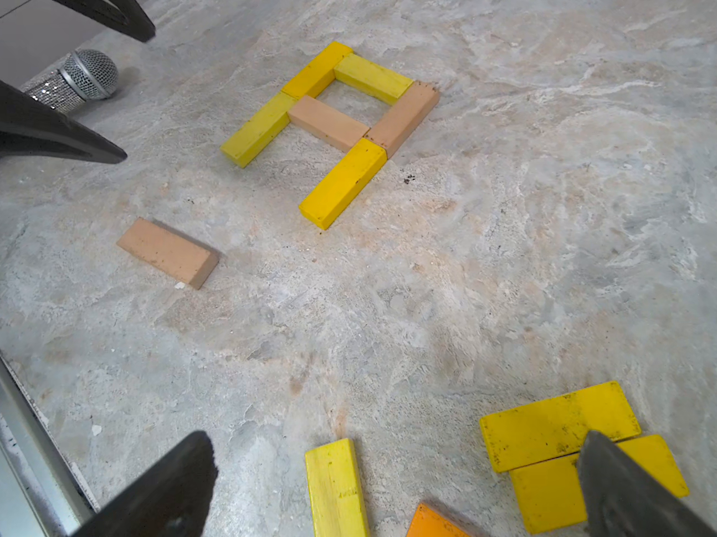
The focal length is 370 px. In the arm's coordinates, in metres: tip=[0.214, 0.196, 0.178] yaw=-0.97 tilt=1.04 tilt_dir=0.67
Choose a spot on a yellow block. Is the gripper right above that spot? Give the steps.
Yellow block: pixel (533, 433)
Spot straight below the gripper: (419, 476)
Gap right in the picture ~ 0.070 m
Gap up in the picture ~ 0.021 m
Picture right, in the arm's axes = (cos(yaw), sin(yaw)) = (cos(-0.97), sin(-0.97)) = (0.565, -0.825)
Picture up, in the arm's axes = (-sin(yaw), cos(yaw)) = (0.825, 0.565)
Move = gap right * picture right + gap up * picture up = 0.070 * (0.565, -0.825) + 0.021 * (0.825, 0.565) = (0.057, -0.046) m
Target = tip + move = (0.214, 0.196) + (0.057, -0.046) = (0.271, 0.150) m
Length of the move = sqrt(0.057**2 + (-0.046)**2) = 0.073 m
Lined up (within 0.02 m)? 0.073 >= 0.02, so no
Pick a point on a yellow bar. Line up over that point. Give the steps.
Yellow bar: pixel (341, 525)
Spot straight below the gripper: (419, 476)
Gap right in the picture ~ -0.047 m
Gap up in the picture ~ -0.025 m
Picture right, in the arm's axes = (cos(yaw), sin(yaw)) = (cos(-0.97), sin(-0.97)) = (0.565, -0.825)
Picture up, in the arm's axes = (-sin(yaw), cos(yaw)) = (0.825, 0.565)
Move = gap right * picture right + gap up * picture up = -0.047 * (0.565, -0.825) + (-0.025) * (0.825, 0.565) = (-0.047, 0.025) m
Target = tip + move = (0.214, 0.196) + (-0.047, 0.025) = (0.167, 0.221) m
Length of the move = sqrt((-0.047)**2 + 0.025**2) = 0.053 m
Lined up to begin with (within 0.02 m)? 0.053 >= 0.02, so no
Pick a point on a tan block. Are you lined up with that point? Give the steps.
Tan block: pixel (167, 251)
Spot straight below the gripper: (419, 476)
Gap right in the picture ~ -0.212 m
Gap up in the picture ~ 0.152 m
Picture right, in the arm's axes = (cos(yaw), sin(yaw)) = (cos(-0.97), sin(-0.97)) = (0.565, -0.825)
Picture up, in the arm's axes = (-sin(yaw), cos(yaw)) = (0.825, 0.565)
Move = gap right * picture right + gap up * picture up = -0.212 * (0.565, -0.825) + 0.152 * (0.825, 0.565) = (0.006, 0.261) m
Target = tip + move = (0.214, 0.196) + (0.006, 0.261) = (0.220, 0.457) m
Length of the move = sqrt(0.006**2 + 0.261**2) = 0.261 m
Lined up (within 0.02 m)? 0.261 >= 0.02, so no
